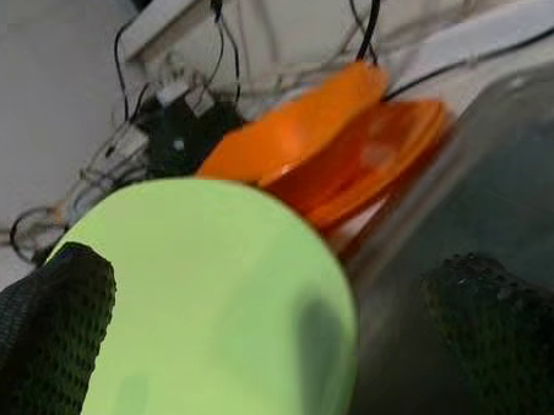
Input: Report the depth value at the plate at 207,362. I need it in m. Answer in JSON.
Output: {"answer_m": 0.182}
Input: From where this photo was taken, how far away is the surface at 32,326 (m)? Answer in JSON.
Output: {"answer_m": 0.066}
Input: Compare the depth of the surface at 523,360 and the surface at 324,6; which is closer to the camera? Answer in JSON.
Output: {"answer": "surface at 523,360"}
